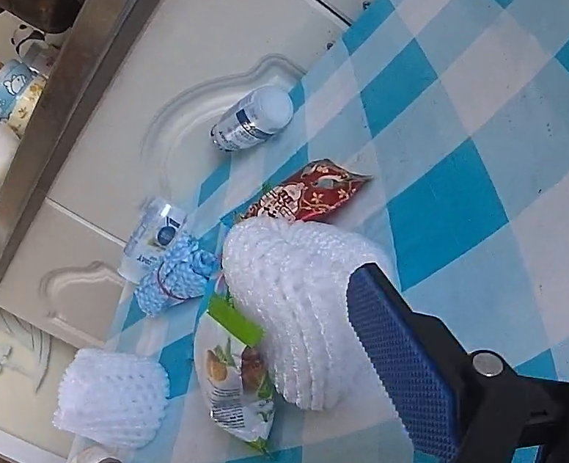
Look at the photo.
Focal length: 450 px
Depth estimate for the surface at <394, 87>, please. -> 27.6 cm, roughly.
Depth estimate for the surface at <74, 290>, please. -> 70.1 cm, roughly.
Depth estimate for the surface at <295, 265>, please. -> 16.6 cm, roughly.
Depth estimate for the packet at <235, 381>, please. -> 18.8 cm, roughly.
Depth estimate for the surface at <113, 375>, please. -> 28.4 cm, roughly.
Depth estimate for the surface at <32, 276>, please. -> 68.3 cm, roughly.
